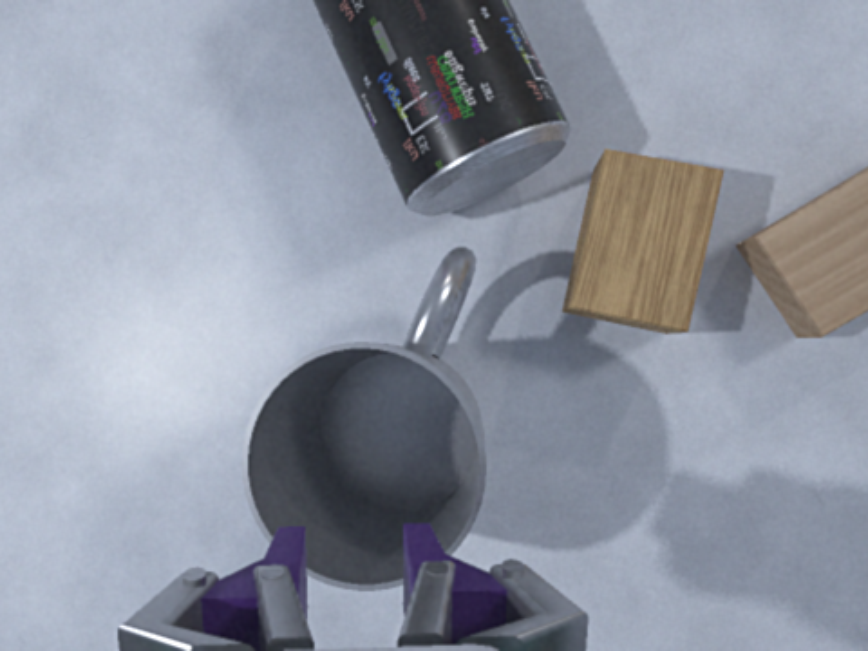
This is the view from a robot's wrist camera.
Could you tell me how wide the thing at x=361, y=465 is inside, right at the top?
7.1 cm
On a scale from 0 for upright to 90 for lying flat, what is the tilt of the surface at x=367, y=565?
1°
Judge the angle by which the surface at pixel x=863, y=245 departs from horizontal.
0°
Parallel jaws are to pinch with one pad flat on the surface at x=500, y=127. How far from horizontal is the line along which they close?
78°
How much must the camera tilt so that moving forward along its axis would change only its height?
5°
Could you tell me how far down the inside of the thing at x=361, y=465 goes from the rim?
9.0 cm
